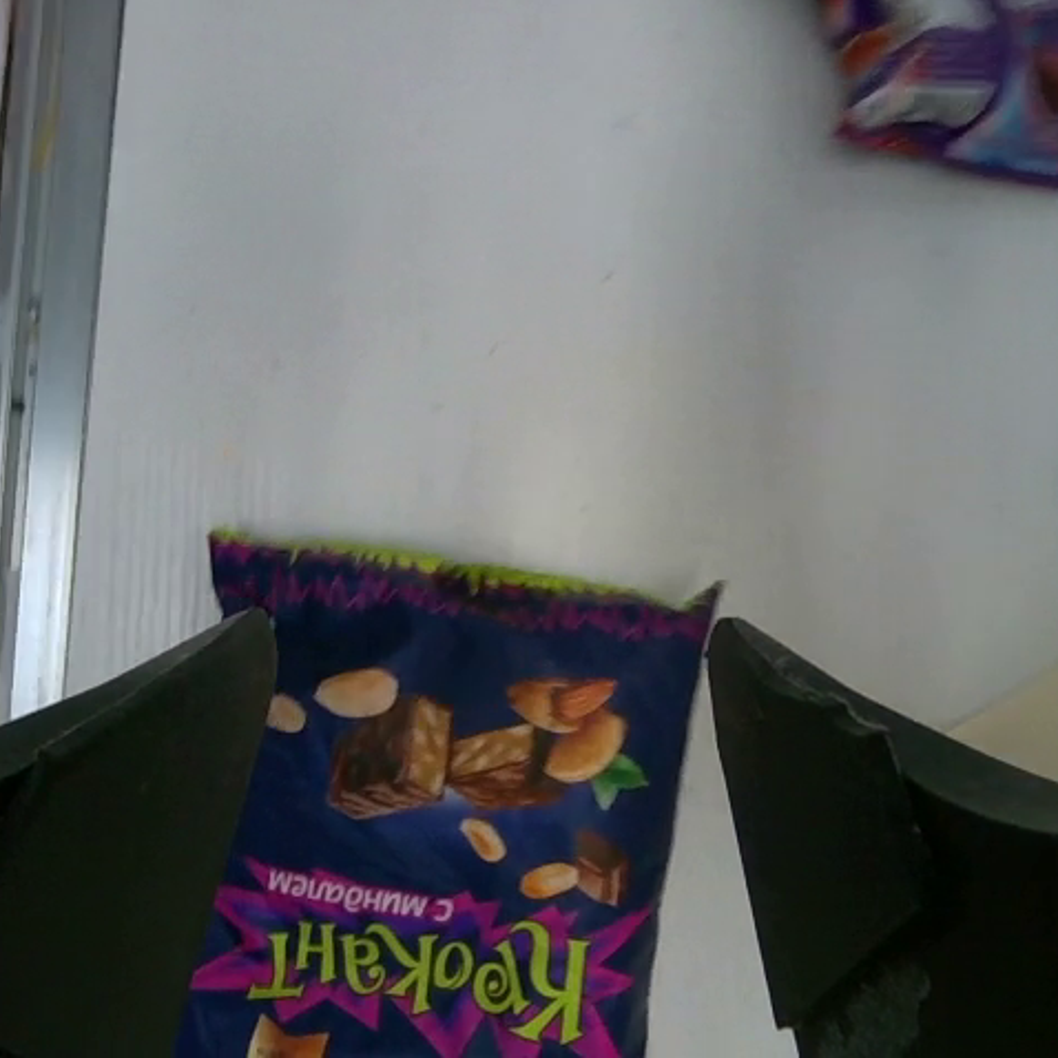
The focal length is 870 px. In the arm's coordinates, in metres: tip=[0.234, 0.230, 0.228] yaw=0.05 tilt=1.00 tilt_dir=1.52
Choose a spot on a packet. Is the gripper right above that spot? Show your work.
Packet: at (990, 85)
Spot straight below the gripper: (436, 633)
Offset right in the picture ≈ 0.211 m
Offset up in the picture ≈ 0.215 m
Picture right, in the arm's axes = (cos(yaw), sin(yaw)) = (cos(0.05), sin(0.05)) = (0.999, 0.050)
Picture up, in the arm's axes = (-sin(yaw), cos(yaw)) = (-0.050, 0.999)
Move = offset right · picture right + offset up · picture up = 0.211 · (0.999, 0.050) + 0.215 · (-0.050, 0.999) = (0.200, 0.225) m
New position = tip + move = (0.234, 0.230) + (0.200, 0.225) = (0.434, 0.455) m
Length of the move = √(0.200² + 0.225²) = 0.301 m
Lined up (within 0.02 m)? 0.301 ≥ 0.02, so no
